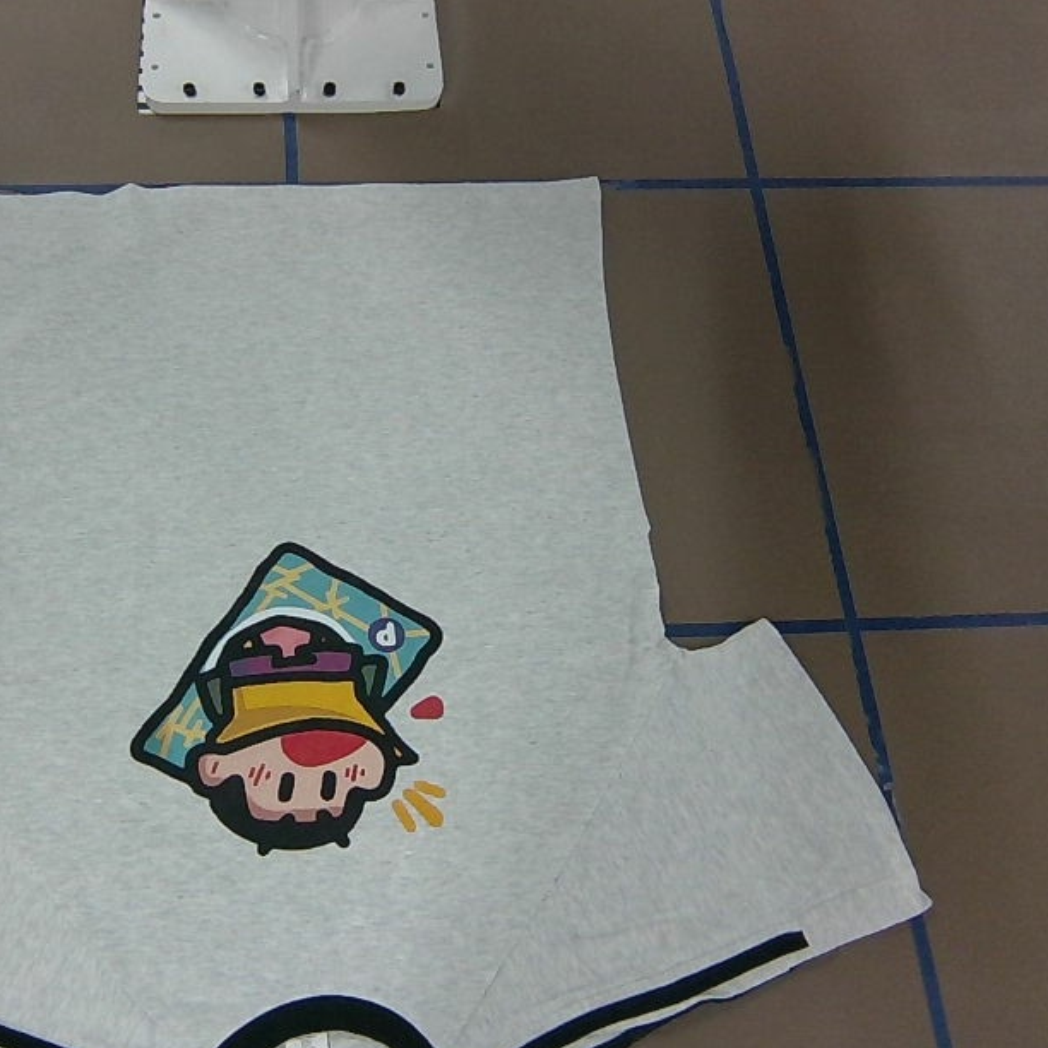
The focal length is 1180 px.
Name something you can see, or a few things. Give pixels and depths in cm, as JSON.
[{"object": "grey cartoon print t-shirt", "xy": [290, 689], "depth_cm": 81.6}]
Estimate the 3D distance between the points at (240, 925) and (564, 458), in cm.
40.7
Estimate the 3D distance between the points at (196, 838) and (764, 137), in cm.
76.5
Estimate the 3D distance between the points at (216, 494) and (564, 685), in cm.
28.7
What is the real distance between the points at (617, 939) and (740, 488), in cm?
34.4
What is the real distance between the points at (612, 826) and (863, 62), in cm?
74.2
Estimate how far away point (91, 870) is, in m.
0.761
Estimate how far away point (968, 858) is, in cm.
78.9
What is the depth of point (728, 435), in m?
0.920
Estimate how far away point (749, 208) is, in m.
1.014
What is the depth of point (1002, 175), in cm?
104.4
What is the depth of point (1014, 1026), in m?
0.749
